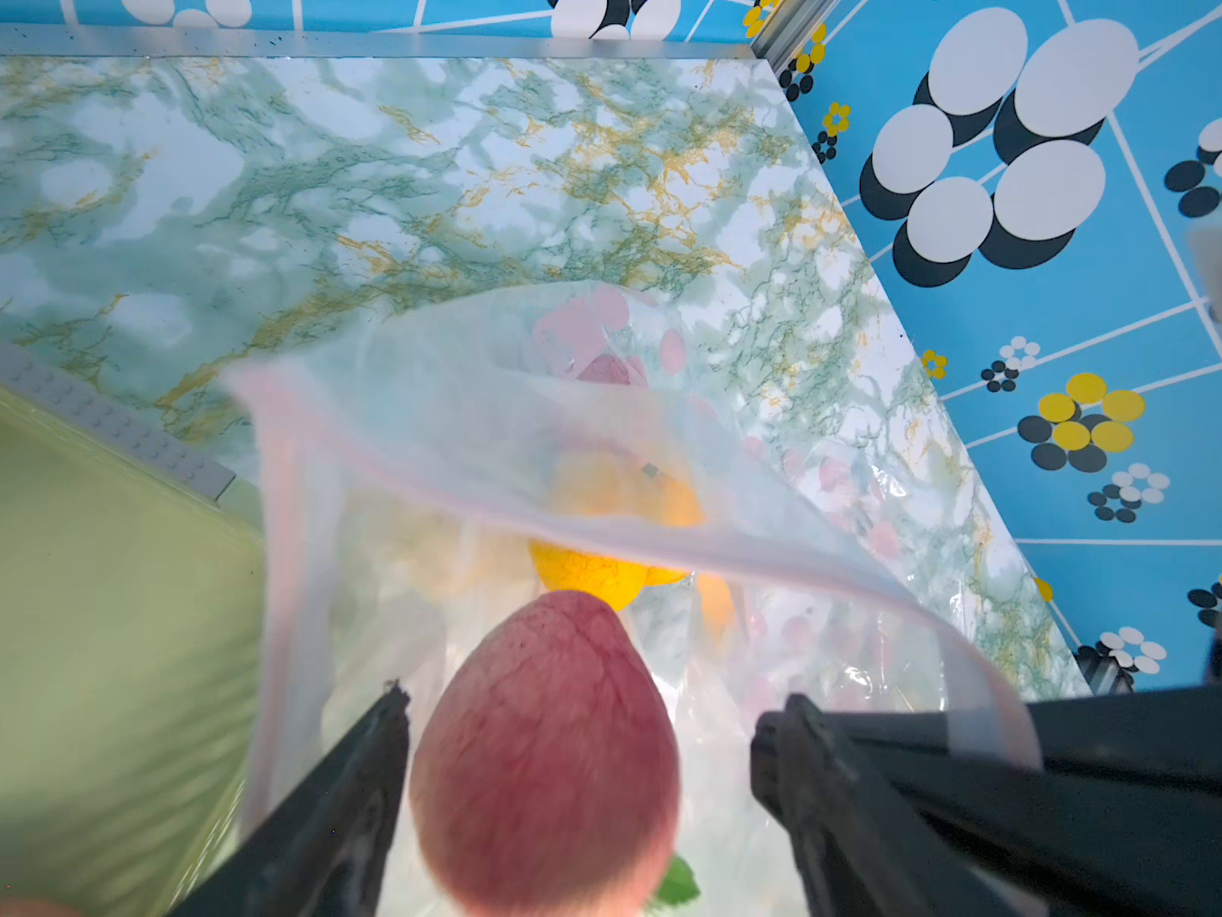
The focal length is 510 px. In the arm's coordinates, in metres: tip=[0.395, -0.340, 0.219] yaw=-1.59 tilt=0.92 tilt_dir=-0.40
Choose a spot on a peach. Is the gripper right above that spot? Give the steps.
Peach: at (542, 788)
Going straight down, the gripper lands at: (551, 712)
Gap right in the picture: about -0.003 m
Gap up in the picture: about -0.012 m
Picture right, in the arm's axes = (cos(yaw), sin(yaw)) = (cos(-1.59), sin(-1.59)) = (-0.019, -1.000)
Picture up, in the arm's axes = (-sin(yaw), cos(yaw)) = (1.000, -0.019)
Move = gap right * picture right + gap up * picture up = -0.003 * (-0.019, -1.000) + (-0.012) * (1.000, -0.019) = (-0.012, 0.003) m
Target = tip + move = (0.395, -0.340) + (-0.012, 0.003) = (0.383, -0.337) m
Distance to move = sqrt((-0.012)^2 + 0.003^2) = 0.012 m
Lined up (within 0.02 m)? 0.012 < 0.02, so yes
